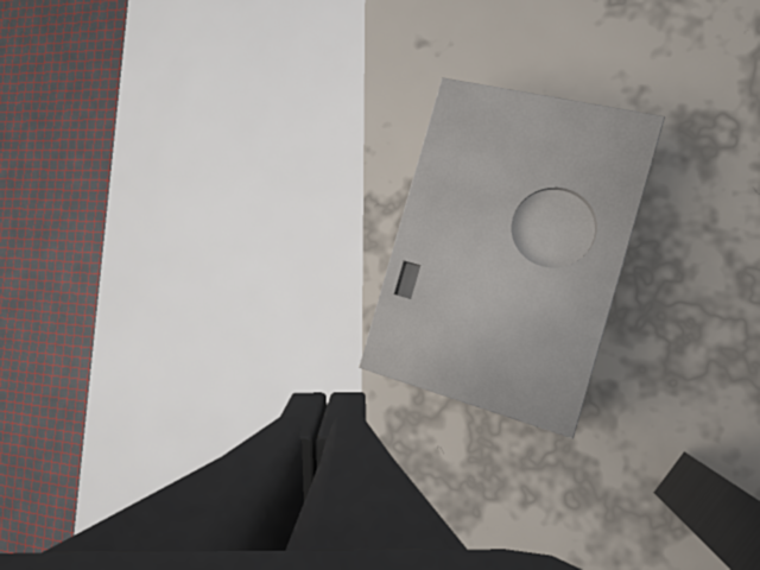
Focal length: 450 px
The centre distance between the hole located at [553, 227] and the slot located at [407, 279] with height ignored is 6.2 centimetres.
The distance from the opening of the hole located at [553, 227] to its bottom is 0.4 centimetres.
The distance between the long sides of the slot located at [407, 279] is 0.8 centimetres.
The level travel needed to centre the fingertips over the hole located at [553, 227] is 10.4 centimetres.
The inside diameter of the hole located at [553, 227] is 3.3 centimetres.
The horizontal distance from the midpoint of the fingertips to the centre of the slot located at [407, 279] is 5.2 centimetres.
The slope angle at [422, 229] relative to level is 0°.
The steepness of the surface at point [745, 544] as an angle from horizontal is 90°.
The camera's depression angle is 78°.
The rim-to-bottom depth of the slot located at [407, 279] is 1.0 centimetres.
